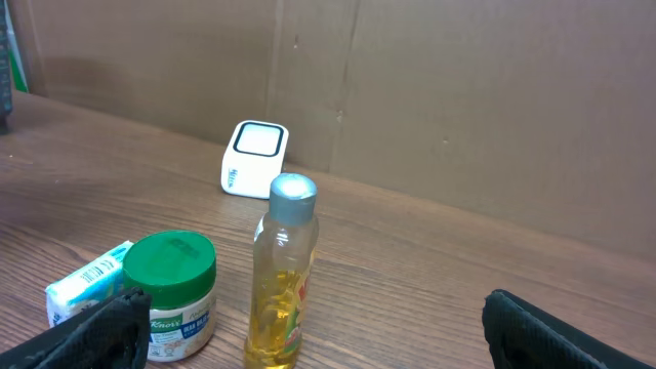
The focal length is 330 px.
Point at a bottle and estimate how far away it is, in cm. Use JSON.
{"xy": [288, 229], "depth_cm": 21.7}
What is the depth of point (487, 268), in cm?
44.8
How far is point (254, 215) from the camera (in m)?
0.476
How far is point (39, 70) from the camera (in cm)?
81.3
